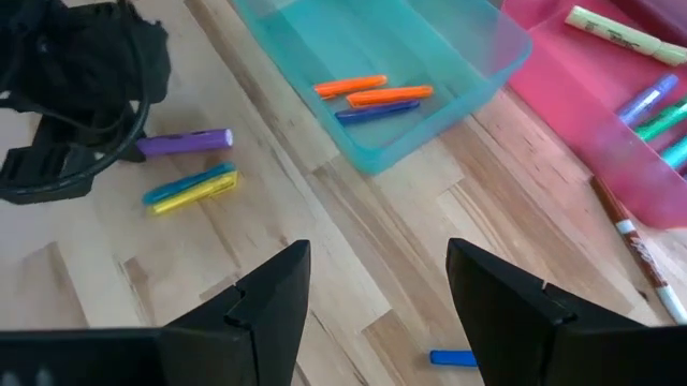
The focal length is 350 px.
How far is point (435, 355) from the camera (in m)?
0.268
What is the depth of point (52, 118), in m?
0.258
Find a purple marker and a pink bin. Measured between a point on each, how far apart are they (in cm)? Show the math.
Purple marker: at (199, 140), depth ≈ 32.0 cm
Pink bin: at (561, 94), depth ≈ 30.9 cm
Gap across the image ≈ 33.1 cm
Depth gap = 32.0 − 30.9 = 1.1 cm
Distance = √(gap across the image² + depth gap²) = √(33.1² + 1.1²) = 33.1 cm
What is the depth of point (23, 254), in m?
0.309
